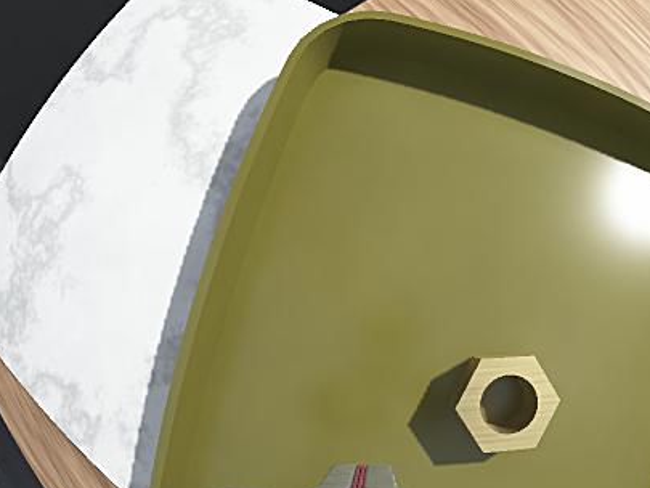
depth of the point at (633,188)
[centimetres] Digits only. 18.7
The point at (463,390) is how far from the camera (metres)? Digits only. 0.165
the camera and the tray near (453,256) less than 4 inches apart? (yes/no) No.
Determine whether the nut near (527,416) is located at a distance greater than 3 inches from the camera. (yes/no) Yes.
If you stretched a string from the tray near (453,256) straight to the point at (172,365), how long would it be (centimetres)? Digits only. 14.2
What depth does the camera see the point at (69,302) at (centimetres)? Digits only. 22.1
